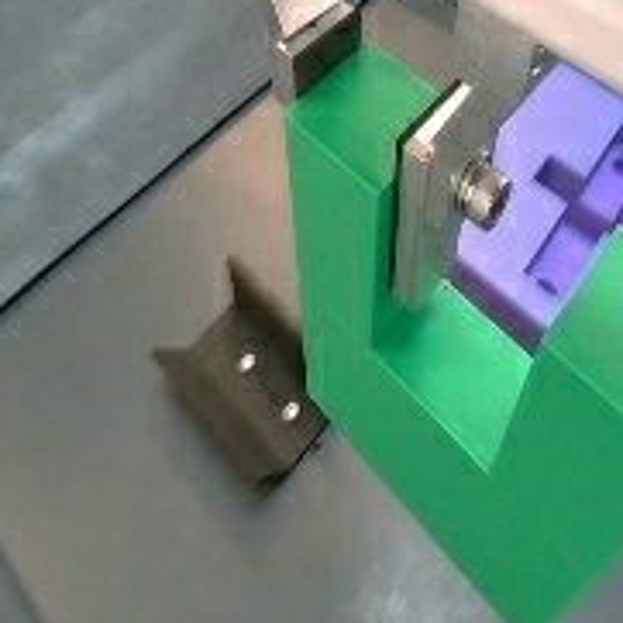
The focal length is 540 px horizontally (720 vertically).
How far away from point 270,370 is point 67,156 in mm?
250

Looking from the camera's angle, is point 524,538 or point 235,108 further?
point 235,108

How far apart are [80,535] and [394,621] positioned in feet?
0.751

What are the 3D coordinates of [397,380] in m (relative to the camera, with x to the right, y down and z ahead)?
(0.024, 0.014, 0.146)

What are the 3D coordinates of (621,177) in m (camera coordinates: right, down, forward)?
(0.287, -0.093, 0.482)

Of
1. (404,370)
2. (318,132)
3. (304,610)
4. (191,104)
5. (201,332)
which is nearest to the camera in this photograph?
(318,132)

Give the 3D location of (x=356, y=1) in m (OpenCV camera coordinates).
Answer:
(0.056, -0.287, 0.669)

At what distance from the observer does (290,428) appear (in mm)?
415

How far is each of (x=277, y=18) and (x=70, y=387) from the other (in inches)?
15.29

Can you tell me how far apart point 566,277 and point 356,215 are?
36.8cm

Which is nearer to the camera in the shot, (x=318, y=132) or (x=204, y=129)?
(x=318, y=132)

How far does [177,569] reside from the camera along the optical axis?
1.240 ft

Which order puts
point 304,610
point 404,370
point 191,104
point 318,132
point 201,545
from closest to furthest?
point 318,132 < point 404,370 < point 304,610 < point 201,545 < point 191,104

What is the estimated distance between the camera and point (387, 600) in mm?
360

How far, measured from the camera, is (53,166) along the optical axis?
50.5 cm

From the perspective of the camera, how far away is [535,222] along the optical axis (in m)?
0.435

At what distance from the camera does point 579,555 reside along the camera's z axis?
0.385 feet

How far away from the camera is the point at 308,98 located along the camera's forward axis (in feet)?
0.427

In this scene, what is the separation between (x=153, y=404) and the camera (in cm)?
43.8

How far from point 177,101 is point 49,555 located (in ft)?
1.119

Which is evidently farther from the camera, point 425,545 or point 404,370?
point 425,545

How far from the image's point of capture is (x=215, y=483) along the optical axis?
0.405 m

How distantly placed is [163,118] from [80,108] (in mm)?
76
